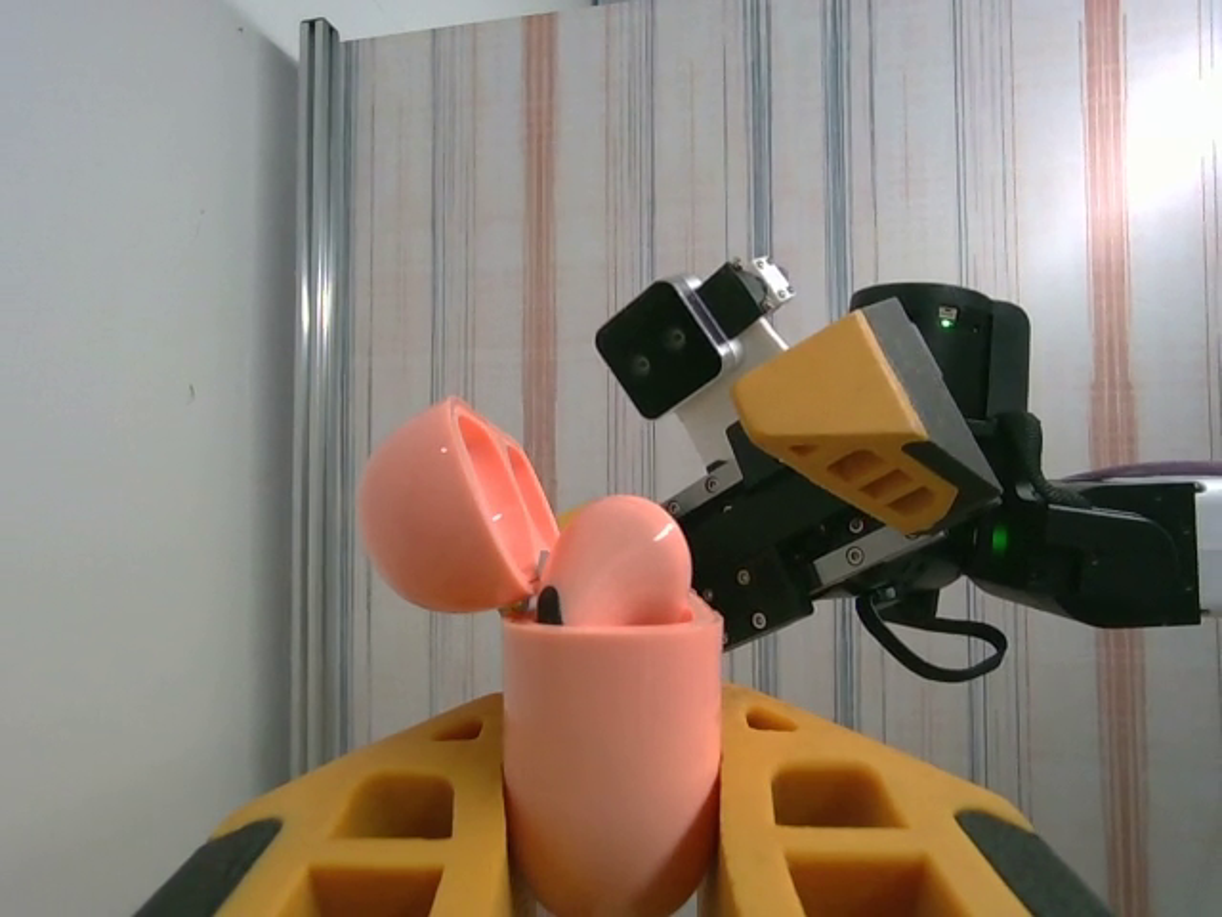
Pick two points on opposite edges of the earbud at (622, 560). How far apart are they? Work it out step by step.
True size ≈ 1.3 cm
Edges: (552, 560), (690, 560)
Size in pixels = 690 - 552 = 138 px
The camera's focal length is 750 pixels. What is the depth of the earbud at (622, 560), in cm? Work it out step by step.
Distance = focal length × true size / size in pixels = 750 × 1.3 / 138 = 7.1 cm
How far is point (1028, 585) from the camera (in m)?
0.282
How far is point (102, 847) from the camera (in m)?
0.633
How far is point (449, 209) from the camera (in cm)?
80.8
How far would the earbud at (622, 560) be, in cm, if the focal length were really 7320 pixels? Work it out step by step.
Distance = focal length × true size / size in pixels = 7320 × 1.3 / 138 = 69.0 cm
